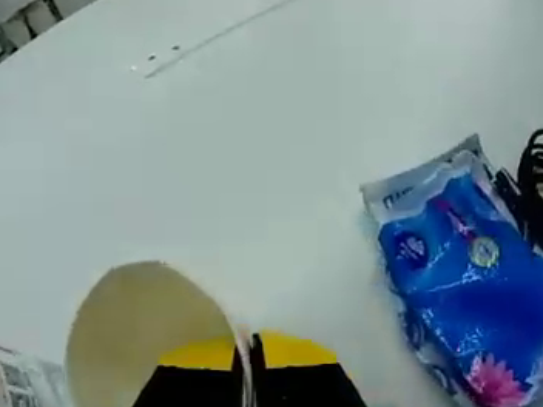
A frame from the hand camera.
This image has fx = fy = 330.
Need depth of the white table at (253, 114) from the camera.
Approx. 28.0cm
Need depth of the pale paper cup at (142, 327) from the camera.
Approx. 10.1cm
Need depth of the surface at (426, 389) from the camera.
Approx. 14.2cm
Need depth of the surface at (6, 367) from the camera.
Approx. 8.3cm
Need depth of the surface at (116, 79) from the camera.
Approx. 36.2cm
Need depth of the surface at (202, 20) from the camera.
Approx. 42.7cm
